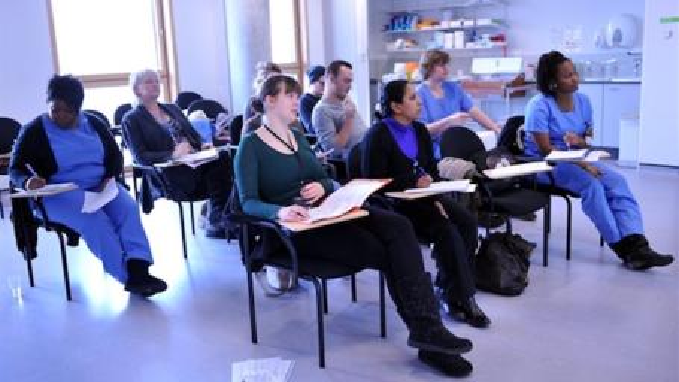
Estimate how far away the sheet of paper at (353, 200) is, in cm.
254.3
